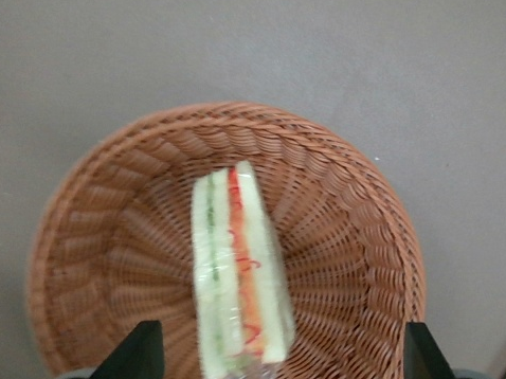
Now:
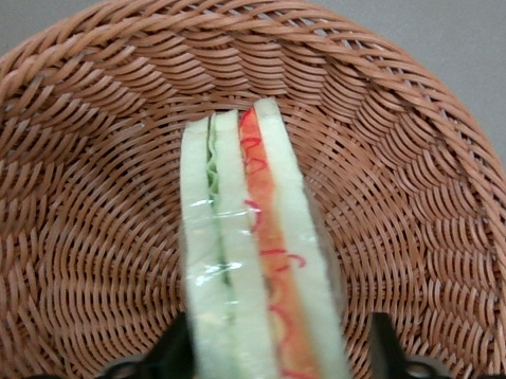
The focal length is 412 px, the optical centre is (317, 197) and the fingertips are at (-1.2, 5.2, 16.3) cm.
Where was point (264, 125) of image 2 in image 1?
[241, 180]
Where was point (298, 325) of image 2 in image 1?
[252, 300]
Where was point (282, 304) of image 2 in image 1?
[245, 289]
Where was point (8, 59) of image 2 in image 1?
[92, 154]
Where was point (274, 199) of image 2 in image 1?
[244, 228]
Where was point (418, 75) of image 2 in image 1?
[336, 142]
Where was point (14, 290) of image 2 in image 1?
[91, 295]
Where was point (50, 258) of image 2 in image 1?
[113, 273]
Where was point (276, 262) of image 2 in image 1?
[244, 265]
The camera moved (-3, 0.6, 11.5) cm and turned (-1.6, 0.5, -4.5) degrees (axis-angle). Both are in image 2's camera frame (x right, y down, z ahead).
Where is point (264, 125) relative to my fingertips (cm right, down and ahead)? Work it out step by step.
In image 1: (241, 180)
Lens distortion: small
Without the rotation = (241, 180) rotated by (1.6, -0.5, 4.5) degrees = (239, 162)
Shift in y = 162 − 125 = 37 px
Pixels from centre = 162 − 197 = -35 px
Depth = (focal length × move down − pixels from centre × move ahead) ÷ shift = (412 × 0.6 − (-35) × 11.5) ÷ 37 = (247.2 − (-402.5)) ÷ 37 = 649.7 ÷ 37 = 17.6 cm
Right of the camera = (x − centre x) × depth ÷ focal length = (264 − 317) × 17.6 ÷ 412 = -2.3 cm
Down from the camera = (y − centre y) × depth ÷ focal length = (125 − 197) × 17.6 ÷ 412 = -3.1 cm
Offset = (right, down, depth) − fingertips = (-2.3, -3.1, 17.6) − (-1.2, 5.2, 16.3) = (-1.1, -8.3, 1.3) cm
Would closing now pinch that exact spot? no
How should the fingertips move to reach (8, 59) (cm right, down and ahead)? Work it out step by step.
In image 1: (92, 154)
Lens distortion: small
Without the rotation = (92, 154) rotated by (1.6, -0.5, 4.5) degrees = (91, 124)
Shift in x = 91 − 8 = 83 px
Pixels from centre = 91 − 317 = -226 px
Depth = (focal length × move right − pixels from centre × move ahead) ÷ shift = (412 × (-3) − (-226) × 11.5) ÷ 83 = (-1236 − (-2599)) ÷ 83 = 1363 ÷ 83 = 16.4 cm
Right of the camera = (x − centre x) × depth ÷ focal length = (8 − 317) × 16.4 ÷ 412 = -12.3 cm
Down from the camera = (y − centre y) × depth ÷ focal length = (59 − 197) × 16.4 ÷ 412 = -5.5 cm
Offset = (right, down, depth) − fingertips = (-12.3, -5.5, 16.4) − (-1.2, 5.2, 16.3) = (-11.1, -10.7, 0.1) cm
Would closing now pinch that exact spot? no
